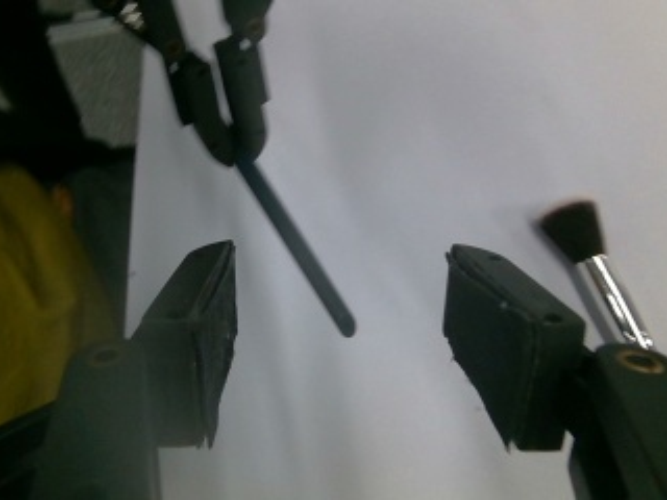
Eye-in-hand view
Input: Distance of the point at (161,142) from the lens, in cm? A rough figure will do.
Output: Roughly 25 centimeters.
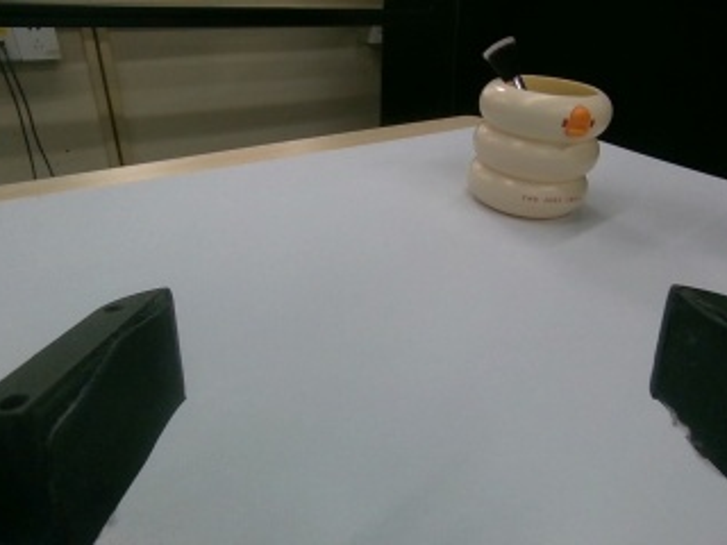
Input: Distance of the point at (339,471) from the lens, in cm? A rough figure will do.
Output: Roughly 19 centimeters.
